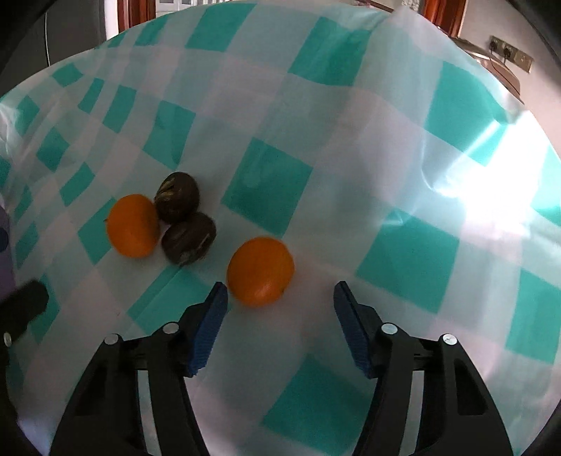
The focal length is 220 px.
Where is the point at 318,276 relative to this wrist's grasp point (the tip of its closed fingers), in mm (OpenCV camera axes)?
(22, -10, 3)

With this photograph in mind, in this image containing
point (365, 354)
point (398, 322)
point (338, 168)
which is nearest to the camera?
point (365, 354)

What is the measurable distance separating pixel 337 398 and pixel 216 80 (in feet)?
0.765

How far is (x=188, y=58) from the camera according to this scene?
133 millimetres

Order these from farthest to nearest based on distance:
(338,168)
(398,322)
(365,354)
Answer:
1. (338,168)
2. (398,322)
3. (365,354)

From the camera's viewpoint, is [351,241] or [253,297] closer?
[253,297]

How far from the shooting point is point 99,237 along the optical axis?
144 millimetres

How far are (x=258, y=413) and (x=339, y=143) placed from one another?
168 mm

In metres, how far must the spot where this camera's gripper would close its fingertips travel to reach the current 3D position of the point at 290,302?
0.009

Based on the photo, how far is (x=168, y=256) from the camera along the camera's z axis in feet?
0.434

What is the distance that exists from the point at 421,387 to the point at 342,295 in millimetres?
78

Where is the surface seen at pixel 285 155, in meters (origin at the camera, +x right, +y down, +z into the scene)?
(0.003, -0.051, 0.136)

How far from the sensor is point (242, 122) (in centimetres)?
14.2

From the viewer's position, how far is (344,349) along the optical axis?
4.16 inches

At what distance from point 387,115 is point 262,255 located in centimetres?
10.8

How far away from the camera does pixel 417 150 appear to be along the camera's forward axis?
106mm

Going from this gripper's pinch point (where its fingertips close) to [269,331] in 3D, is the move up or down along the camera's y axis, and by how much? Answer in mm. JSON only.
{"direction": "down", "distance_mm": 24}

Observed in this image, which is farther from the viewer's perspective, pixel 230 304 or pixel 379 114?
pixel 230 304

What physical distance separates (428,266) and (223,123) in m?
0.172

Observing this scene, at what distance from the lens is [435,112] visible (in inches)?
3.64

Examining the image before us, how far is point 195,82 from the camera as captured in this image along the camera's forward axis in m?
0.140

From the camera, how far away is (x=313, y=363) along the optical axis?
11.1 centimetres

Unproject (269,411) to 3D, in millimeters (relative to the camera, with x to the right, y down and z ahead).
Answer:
(-7, 104, 96)

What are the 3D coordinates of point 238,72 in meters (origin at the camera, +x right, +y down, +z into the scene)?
(-0.032, -0.122, 0.128)

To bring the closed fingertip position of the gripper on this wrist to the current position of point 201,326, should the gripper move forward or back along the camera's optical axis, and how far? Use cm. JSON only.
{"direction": "back", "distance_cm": 5.1}

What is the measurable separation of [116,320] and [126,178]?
0.141 metres

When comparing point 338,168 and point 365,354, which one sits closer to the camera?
point 365,354
